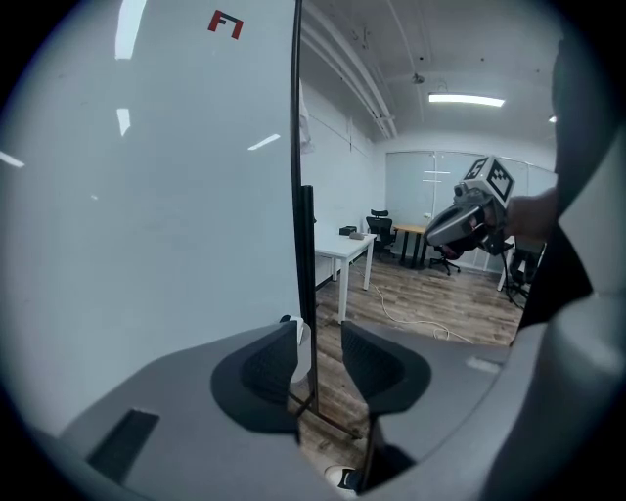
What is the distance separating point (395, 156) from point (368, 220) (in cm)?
175.8

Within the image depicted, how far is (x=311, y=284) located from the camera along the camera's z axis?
29.4 cm

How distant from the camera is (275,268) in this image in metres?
0.220

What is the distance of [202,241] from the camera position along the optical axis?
13.1 centimetres

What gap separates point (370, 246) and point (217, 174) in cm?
189.7

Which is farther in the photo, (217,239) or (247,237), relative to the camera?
(247,237)

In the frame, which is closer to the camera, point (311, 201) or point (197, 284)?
point (197, 284)

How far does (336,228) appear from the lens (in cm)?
216.6

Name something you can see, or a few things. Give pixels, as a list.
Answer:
- box (303, 358)

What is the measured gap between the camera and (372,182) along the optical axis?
309.9 centimetres

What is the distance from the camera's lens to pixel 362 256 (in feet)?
10.497

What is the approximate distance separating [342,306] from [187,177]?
1408 millimetres

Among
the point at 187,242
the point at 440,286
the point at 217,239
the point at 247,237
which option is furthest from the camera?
the point at 440,286

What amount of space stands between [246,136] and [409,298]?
2.217m

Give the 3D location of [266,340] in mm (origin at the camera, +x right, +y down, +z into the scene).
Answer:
(-27, 50, 73)

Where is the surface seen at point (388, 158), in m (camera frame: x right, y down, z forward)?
(1.752, -2.205, 2.978)

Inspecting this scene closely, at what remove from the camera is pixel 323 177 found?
1.736 metres

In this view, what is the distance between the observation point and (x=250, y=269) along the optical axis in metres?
0.185
